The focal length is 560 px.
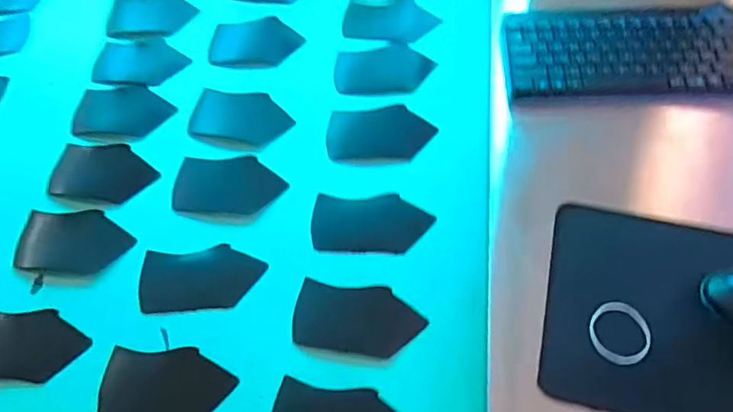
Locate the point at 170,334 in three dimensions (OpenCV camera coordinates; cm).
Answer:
(-20.6, 13.5, 58.4)

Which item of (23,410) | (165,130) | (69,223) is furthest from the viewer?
(165,130)

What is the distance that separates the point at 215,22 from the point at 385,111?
0.307m

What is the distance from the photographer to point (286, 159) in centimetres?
67.9

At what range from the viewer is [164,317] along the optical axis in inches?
23.54

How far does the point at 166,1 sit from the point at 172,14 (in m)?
0.029

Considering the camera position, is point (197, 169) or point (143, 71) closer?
point (197, 169)

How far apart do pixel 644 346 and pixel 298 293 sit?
1.129ft

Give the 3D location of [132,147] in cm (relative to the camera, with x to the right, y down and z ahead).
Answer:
(-29.0, -7.2, 68.9)

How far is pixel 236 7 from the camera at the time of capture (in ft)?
2.741

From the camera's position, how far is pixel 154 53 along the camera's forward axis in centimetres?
78.9

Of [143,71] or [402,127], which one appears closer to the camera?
[402,127]

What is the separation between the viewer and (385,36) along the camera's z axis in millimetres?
780

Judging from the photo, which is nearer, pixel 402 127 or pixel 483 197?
pixel 483 197

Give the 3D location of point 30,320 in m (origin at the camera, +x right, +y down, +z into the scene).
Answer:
(-0.358, 0.122, 0.592)

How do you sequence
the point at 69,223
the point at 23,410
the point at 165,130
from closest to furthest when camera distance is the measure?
the point at 23,410 < the point at 69,223 < the point at 165,130

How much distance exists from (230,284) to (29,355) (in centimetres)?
21.8

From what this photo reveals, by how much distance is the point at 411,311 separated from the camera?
582 mm

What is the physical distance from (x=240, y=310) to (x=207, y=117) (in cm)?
27.4

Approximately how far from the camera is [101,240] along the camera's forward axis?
63.4 centimetres

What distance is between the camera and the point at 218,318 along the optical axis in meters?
0.594

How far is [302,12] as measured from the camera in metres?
0.817

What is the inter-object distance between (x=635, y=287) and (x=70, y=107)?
0.721m
